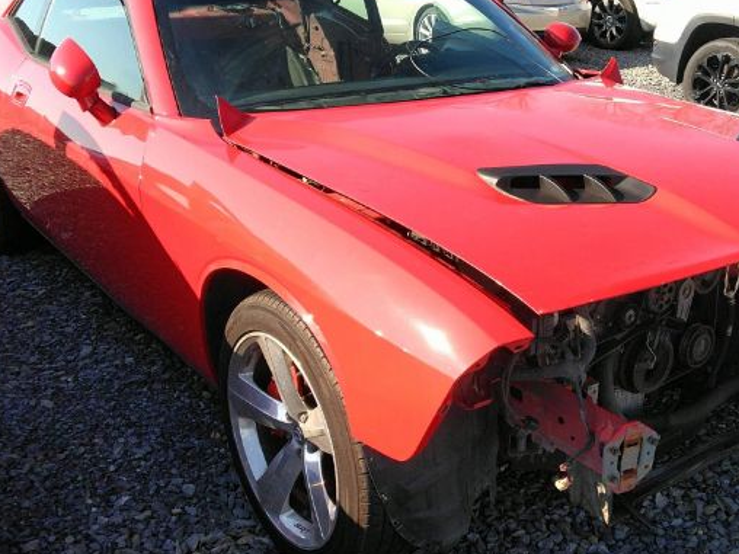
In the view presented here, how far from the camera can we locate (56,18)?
3765mm

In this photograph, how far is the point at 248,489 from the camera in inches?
105

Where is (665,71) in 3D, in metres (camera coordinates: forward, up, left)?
(7.98, 1.91, -2.76)

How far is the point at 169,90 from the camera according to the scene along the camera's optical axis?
113 inches

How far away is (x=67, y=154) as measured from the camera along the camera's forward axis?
11.0 ft

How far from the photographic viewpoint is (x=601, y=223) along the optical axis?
2.06 m

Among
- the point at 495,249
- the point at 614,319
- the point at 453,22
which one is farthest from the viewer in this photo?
the point at 453,22

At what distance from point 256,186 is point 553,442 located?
3.40 ft

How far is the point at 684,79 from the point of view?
25.8 ft

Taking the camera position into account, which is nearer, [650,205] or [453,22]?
[650,205]

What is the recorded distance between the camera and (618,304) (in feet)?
7.42

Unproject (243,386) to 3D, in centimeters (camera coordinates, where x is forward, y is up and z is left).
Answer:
(256, -32, 37)

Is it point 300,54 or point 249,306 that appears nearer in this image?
point 249,306

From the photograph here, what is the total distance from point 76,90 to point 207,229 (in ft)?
2.59

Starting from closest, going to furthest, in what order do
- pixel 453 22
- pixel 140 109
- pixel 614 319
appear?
pixel 614 319 → pixel 140 109 → pixel 453 22

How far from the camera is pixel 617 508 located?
7.83 ft

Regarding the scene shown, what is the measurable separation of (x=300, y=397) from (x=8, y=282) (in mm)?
2679

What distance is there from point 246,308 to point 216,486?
798mm

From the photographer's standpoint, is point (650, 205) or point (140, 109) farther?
point (140, 109)

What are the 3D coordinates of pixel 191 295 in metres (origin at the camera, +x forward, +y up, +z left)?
(2.70, -0.06, 0.55)

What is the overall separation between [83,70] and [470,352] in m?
1.81

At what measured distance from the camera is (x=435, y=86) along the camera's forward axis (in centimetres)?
314

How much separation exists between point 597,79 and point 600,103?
0.62m
